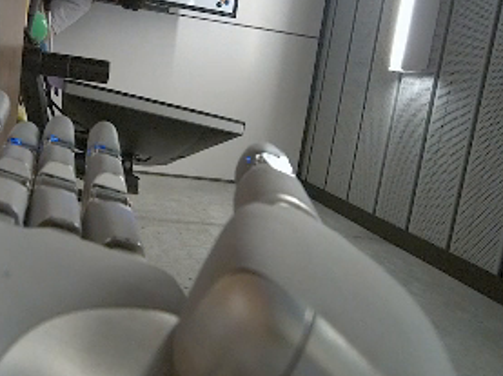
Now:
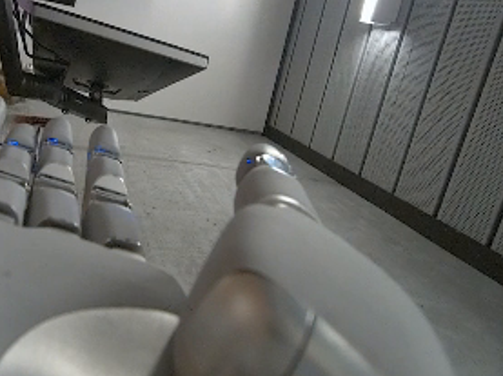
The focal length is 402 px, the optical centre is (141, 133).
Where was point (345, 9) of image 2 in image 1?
[371, 59]
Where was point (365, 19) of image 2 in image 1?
[394, 67]
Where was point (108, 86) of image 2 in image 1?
[138, 154]
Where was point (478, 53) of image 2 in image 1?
out of view
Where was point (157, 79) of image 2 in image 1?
[190, 146]
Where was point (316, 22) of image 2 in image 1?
[341, 73]
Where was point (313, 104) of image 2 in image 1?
[346, 156]
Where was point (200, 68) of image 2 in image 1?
[237, 134]
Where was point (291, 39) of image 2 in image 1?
[316, 90]
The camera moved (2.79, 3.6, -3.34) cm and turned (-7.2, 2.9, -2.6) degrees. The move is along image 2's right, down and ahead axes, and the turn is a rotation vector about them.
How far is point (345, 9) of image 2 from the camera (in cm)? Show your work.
Match in image 1: (371, 59)
Lens distortion: small, but non-square pixels can throw off triangulation
Estimated depth ≈ 200.2 cm
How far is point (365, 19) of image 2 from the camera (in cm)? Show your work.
Match in image 1: (394, 67)
Lens distortion: small, but non-square pixels can throw off triangulation
Estimated depth ≈ 175.5 cm
